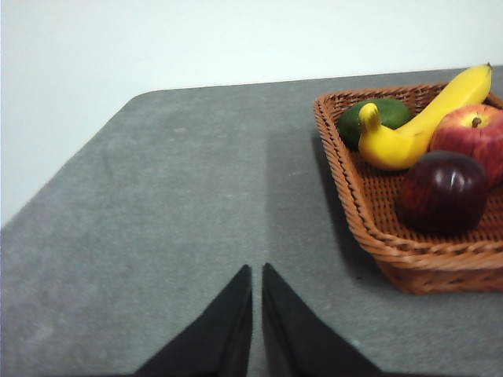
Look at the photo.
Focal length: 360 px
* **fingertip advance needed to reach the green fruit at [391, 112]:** 11.4 inches
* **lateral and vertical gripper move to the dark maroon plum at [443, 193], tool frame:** 5.3 inches to the right, 0.9 inches down
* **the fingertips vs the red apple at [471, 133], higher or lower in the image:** lower
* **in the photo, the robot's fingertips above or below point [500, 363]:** above
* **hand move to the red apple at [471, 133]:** 7.0 inches to the right, 0.4 inches up, 7.6 inches forward
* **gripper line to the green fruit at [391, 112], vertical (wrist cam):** 0.5 inches up
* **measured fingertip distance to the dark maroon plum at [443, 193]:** 7.7 inches
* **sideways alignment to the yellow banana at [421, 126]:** 6.4 inches to the right
